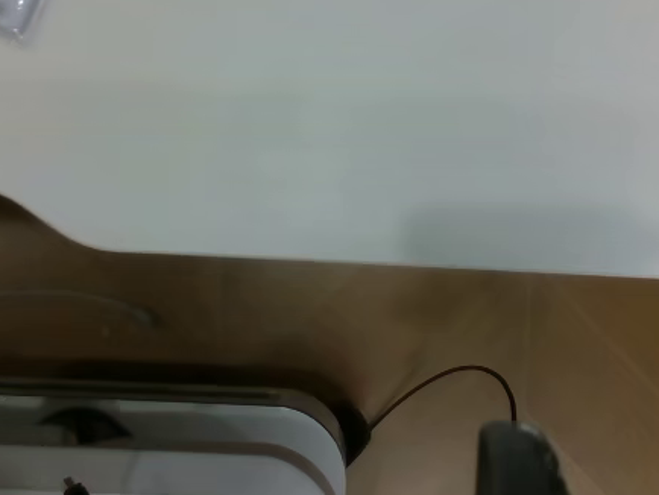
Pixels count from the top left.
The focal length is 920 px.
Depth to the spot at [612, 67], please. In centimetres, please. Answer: That's 40.0 centimetres.
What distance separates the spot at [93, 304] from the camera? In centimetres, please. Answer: Somewhere near 124.8 centimetres.
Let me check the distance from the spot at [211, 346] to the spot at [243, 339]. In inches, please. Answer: Approximately 1.8 inches.
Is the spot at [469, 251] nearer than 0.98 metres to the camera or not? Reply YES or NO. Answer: YES
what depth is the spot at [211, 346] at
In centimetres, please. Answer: 124.4 centimetres.
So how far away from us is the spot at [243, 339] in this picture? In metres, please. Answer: 1.240 metres from the camera.
